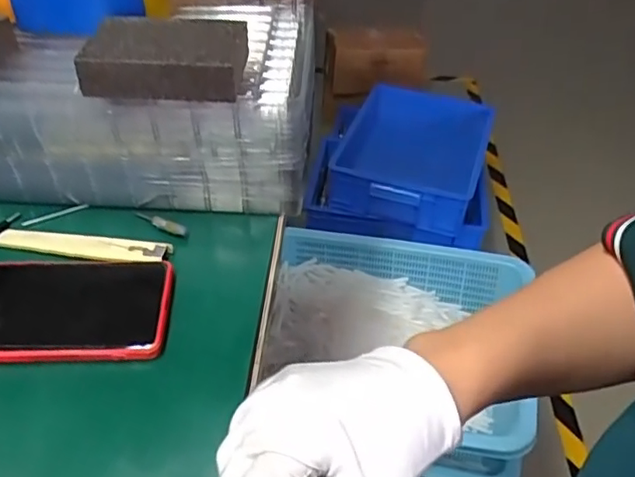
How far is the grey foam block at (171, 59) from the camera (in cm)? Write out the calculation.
Opposite edges: (75, 56), (247, 62)
Actual span: about 11.4 cm
Span in pixels = sqrt((247 - 75)^2 + (62 - 56)^2) = 172 px
Focal length: about 600 px
Distance = focal length * actual span / span in pixels = 600 * 11.4 / 172 = 39.8 cm
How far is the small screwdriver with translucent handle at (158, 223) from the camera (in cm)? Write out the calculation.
Opposite edges: (135, 214), (188, 234)
Actual span: about 4.2 cm
Span in pixels = sqrt((188 - 135)^2 + (234 - 214)^2) = 57 px
Distance = focal length * actual span / span in pixels = 600 * 4.2 / 57 = 44.2 cm
